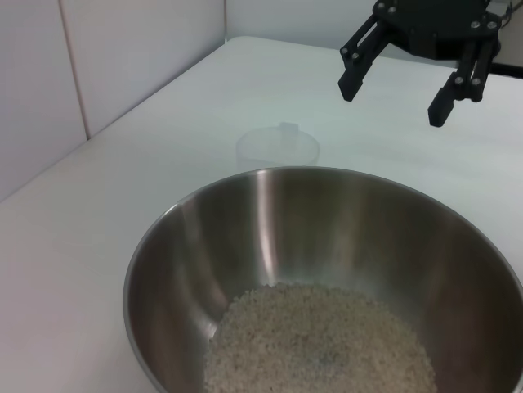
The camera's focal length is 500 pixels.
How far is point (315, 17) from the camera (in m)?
0.82
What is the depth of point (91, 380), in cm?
33.0
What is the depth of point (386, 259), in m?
0.37
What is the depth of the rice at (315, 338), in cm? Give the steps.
Physical span ≈ 14.1 cm
Edges: (213, 338), (417, 338)
Apparent span = 417 - 213 = 204 px
Depth = focal length · physical span / apparent span = 500 · 14.1 / 204 = 34.6 cm
